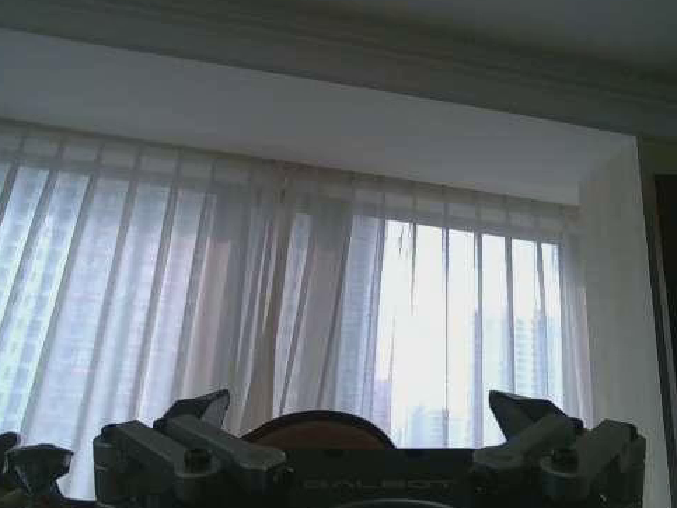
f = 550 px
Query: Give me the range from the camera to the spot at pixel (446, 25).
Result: Maybe 2.03 m.
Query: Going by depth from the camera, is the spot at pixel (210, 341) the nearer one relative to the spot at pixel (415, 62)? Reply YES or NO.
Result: NO
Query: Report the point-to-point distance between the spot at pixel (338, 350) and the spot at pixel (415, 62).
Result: About 1.33 m apart.
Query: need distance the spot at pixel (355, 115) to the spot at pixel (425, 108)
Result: 0.28 m
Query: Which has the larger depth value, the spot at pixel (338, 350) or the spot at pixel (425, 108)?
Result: It would be the spot at pixel (338, 350).
